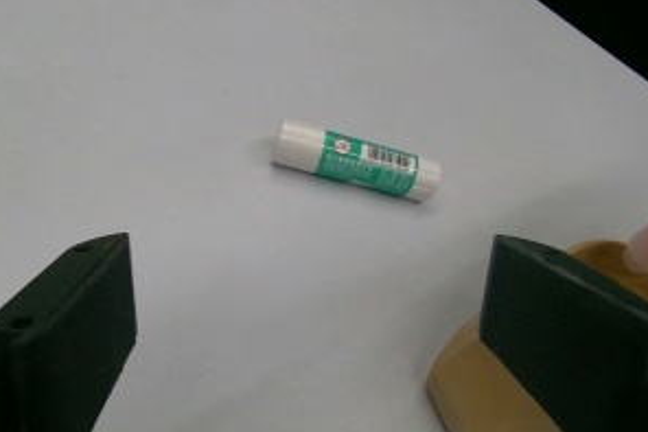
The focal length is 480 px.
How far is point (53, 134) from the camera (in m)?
0.256
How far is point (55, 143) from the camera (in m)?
0.253
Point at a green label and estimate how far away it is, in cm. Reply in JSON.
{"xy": [360, 163], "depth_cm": 26.8}
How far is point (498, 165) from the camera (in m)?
0.332
